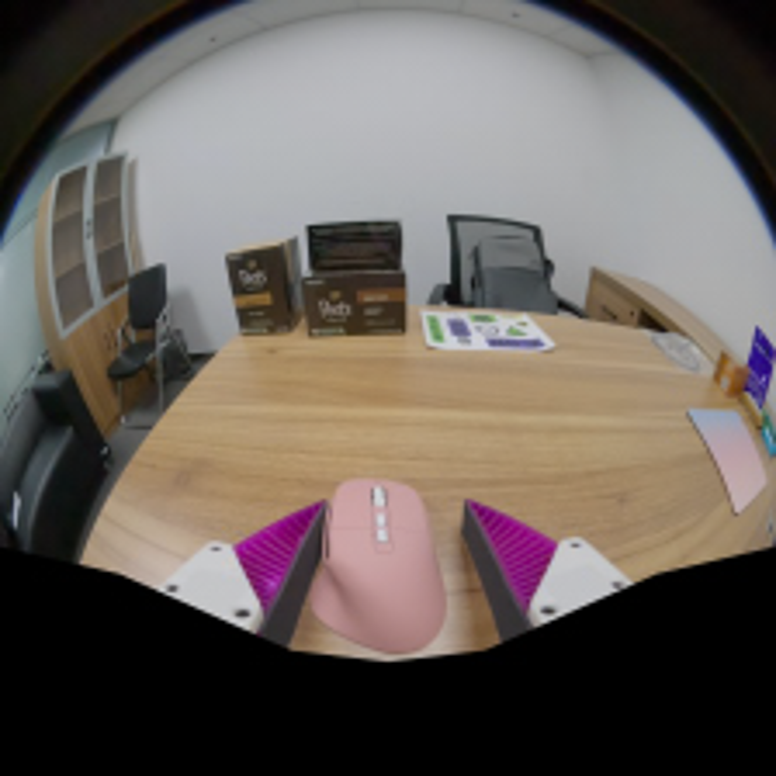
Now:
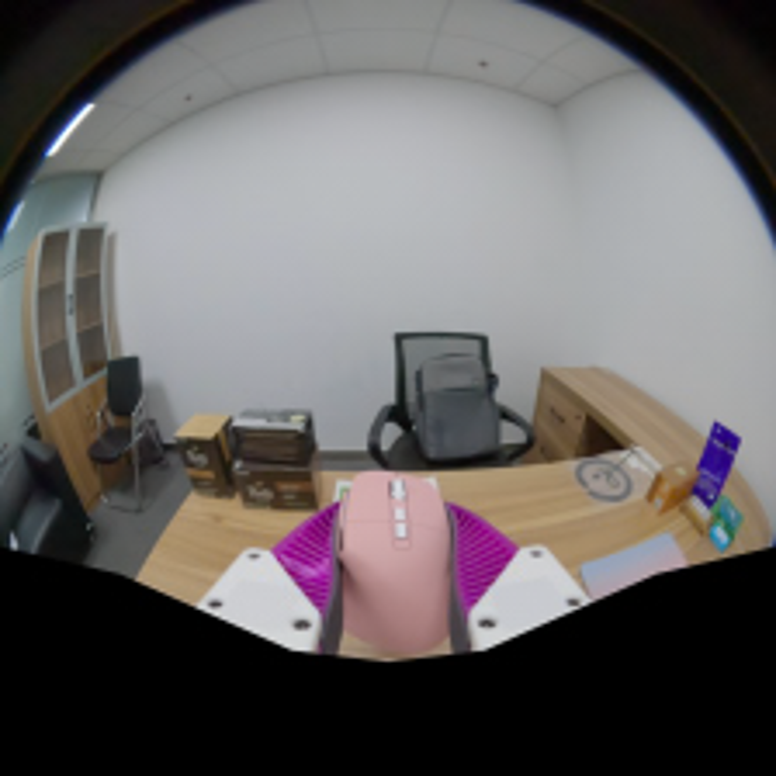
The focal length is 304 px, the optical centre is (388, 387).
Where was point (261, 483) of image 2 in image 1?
[338, 294]
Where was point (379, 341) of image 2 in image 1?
[425, 231]
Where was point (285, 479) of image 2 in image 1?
[371, 287]
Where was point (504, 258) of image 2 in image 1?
[549, 165]
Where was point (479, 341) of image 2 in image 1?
[532, 230]
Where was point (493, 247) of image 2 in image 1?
[539, 154]
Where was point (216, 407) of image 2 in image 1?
hidden
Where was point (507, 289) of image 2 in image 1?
[553, 193]
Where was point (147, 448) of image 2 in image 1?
[172, 360]
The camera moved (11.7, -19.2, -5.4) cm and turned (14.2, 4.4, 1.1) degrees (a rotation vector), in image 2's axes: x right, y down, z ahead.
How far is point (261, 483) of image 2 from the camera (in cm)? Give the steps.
Match in image 1: (338, 294)
Lens distortion: too large to triangulate
Depth ≈ 47.8 cm
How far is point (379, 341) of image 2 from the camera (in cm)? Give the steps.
Match in image 1: (425, 231)
Lens distortion: too large to triangulate
Depth ≈ 170.0 cm
